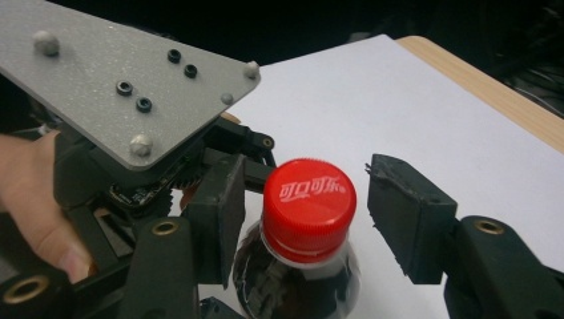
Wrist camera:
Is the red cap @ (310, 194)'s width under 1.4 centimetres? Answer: No.
